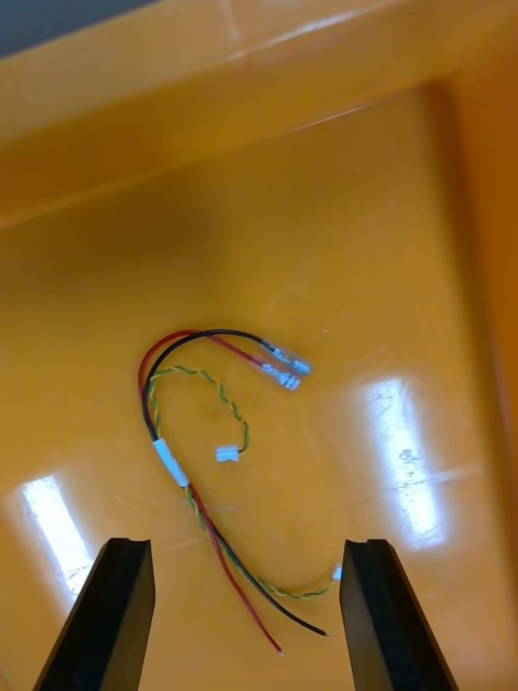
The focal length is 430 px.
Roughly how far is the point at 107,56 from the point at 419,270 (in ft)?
0.415

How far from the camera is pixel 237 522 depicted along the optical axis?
194 millimetres

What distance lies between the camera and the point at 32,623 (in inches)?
8.15

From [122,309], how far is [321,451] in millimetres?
103

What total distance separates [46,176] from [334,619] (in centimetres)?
23.0

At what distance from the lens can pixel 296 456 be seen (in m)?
0.186

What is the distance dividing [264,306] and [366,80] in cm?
8.4

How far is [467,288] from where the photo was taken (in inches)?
6.57

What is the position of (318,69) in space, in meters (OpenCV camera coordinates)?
(0.019, -0.076, 0.116)

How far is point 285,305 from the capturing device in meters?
0.169

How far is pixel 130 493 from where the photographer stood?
0.191 metres

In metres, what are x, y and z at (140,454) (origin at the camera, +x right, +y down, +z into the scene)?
(-0.048, 0.048, 0.186)

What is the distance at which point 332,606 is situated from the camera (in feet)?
0.674

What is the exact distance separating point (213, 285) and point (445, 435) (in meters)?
0.118

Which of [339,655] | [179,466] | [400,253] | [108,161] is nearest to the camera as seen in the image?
[108,161]

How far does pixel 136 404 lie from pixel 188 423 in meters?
0.023

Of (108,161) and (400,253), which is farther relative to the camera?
(400,253)

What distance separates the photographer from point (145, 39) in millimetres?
93

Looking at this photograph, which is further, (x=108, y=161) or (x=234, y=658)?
(x=234, y=658)

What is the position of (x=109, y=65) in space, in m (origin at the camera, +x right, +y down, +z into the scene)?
(-0.031, -0.063, 0.094)

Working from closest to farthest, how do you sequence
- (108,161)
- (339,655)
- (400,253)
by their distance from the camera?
(108,161) < (400,253) < (339,655)

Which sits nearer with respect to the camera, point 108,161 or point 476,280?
point 108,161

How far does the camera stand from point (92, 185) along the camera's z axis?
0.515ft
